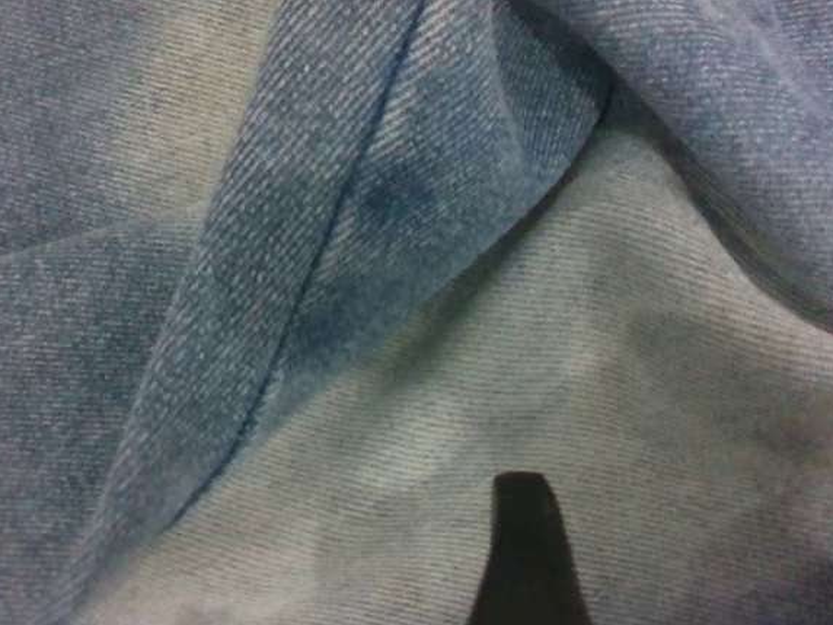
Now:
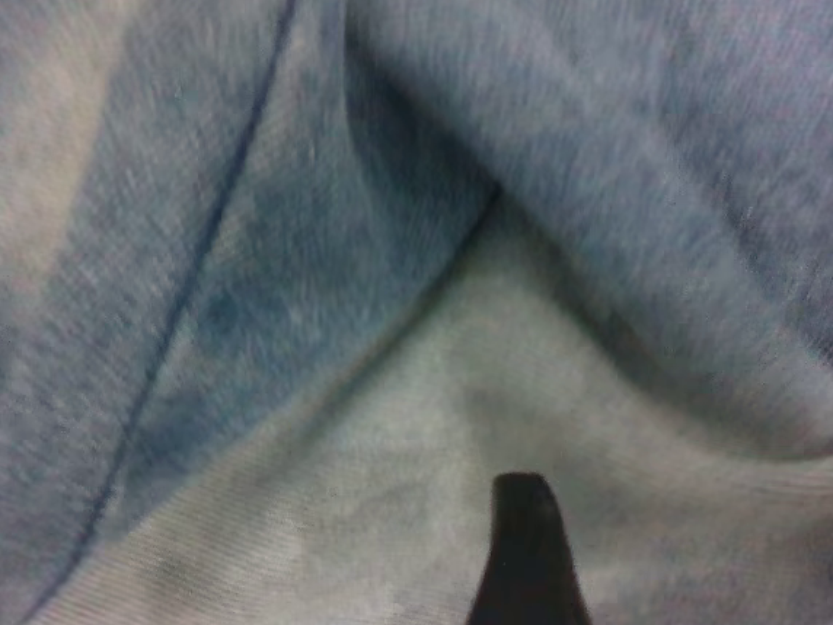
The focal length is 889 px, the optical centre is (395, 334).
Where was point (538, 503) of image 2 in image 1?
on the gripper
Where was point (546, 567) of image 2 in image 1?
on the gripper
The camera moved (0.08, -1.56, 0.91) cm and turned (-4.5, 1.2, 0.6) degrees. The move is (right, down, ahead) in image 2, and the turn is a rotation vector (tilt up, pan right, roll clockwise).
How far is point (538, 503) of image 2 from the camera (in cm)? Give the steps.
Same point in image 1: it moves with the camera, so can't triangulate
Depth ~ 11.5 cm
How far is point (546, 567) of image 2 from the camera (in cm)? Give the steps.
Same point in image 1: it moves with the camera, so can't triangulate
Depth ~ 9.9 cm
